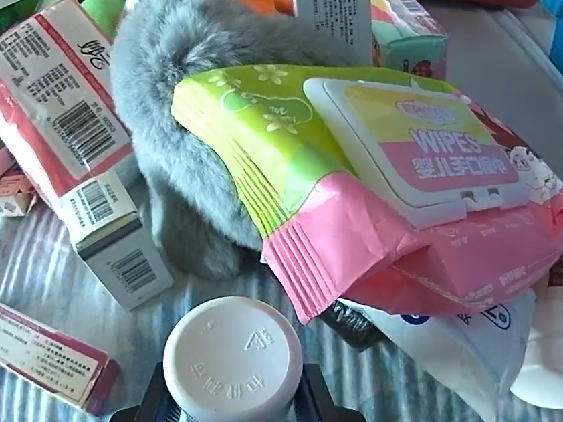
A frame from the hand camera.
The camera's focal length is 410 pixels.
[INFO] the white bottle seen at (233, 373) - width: 35 mm.
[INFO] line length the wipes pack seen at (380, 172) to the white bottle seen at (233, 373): 67 mm.
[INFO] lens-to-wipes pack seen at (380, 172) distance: 109 mm.
